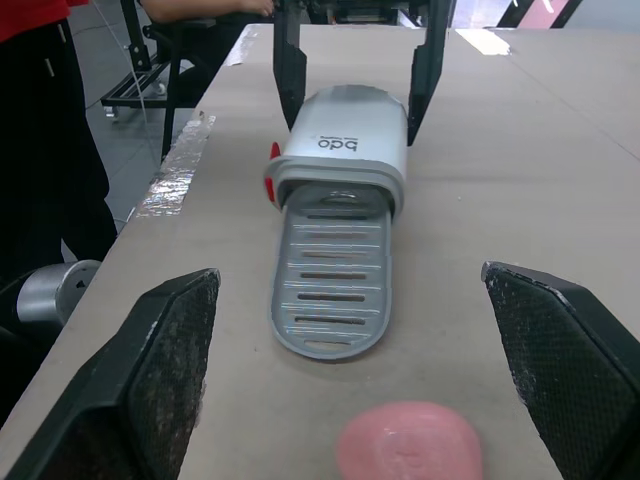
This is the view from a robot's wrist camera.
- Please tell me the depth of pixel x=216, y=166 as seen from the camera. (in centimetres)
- approximately 31.8 centimeters
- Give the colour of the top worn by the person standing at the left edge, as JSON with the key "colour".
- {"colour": "red"}
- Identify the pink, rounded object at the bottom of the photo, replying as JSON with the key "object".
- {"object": "bar of soap"}
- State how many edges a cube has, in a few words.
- It has twelve edges.
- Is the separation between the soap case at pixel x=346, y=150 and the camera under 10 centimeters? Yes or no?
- no
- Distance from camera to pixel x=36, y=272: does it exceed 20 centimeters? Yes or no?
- yes
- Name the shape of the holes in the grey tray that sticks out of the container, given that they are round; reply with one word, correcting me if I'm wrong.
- Slots
